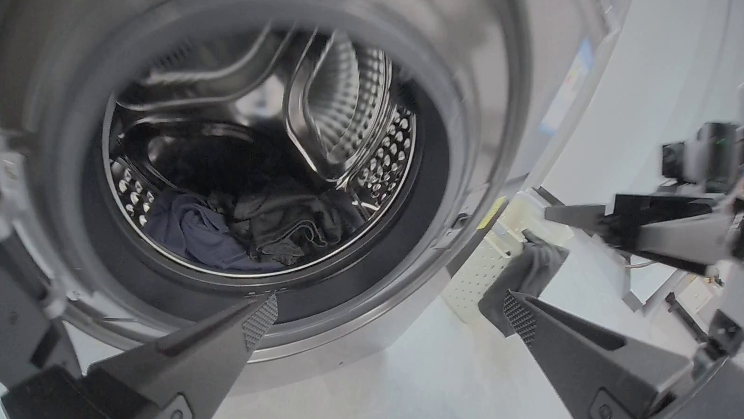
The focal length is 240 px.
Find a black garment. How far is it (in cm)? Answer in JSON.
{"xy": [283, 224], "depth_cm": 30.8}
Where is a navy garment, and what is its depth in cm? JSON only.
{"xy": [184, 224], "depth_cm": 26.1}
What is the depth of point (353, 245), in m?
0.33
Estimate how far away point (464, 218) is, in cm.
28.7
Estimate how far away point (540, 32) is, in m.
0.15
